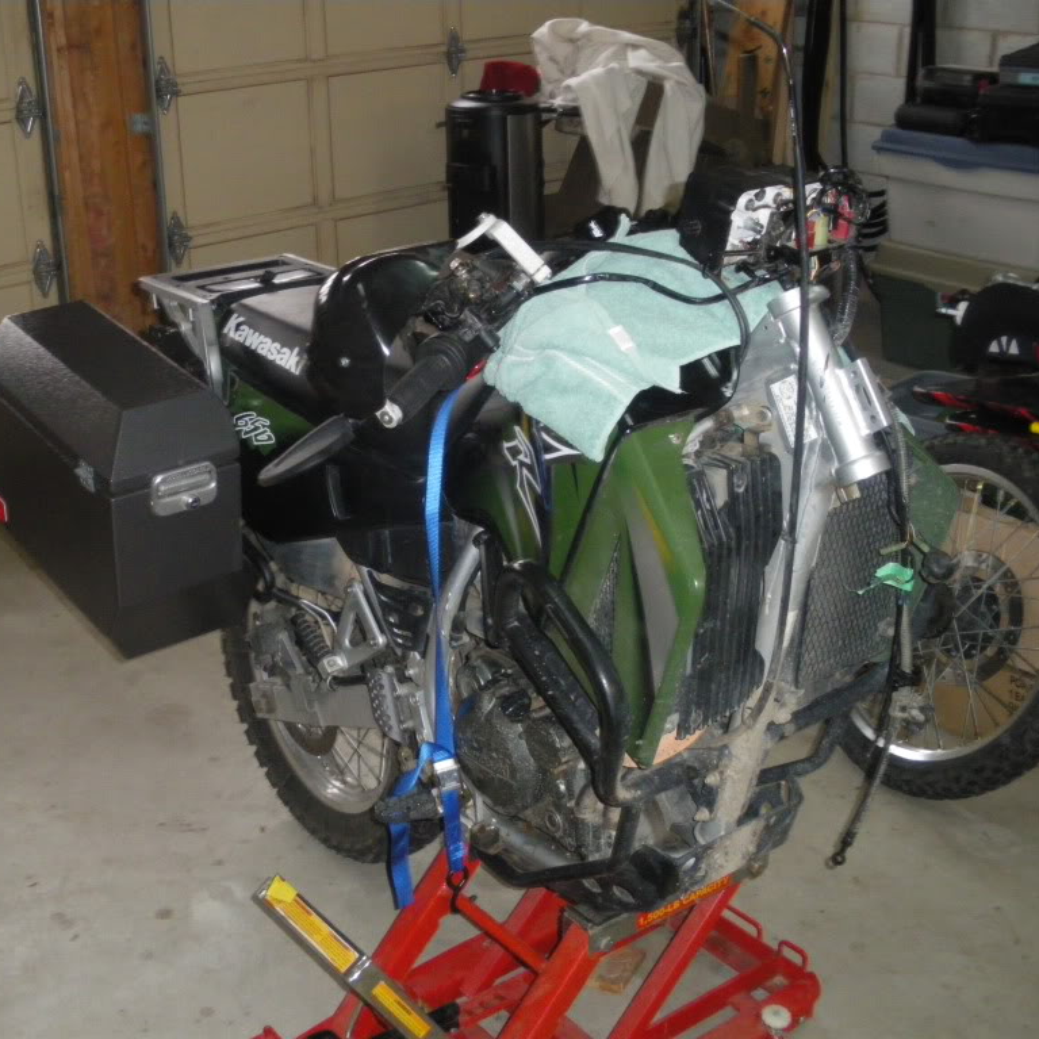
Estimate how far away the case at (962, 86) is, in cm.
538.0
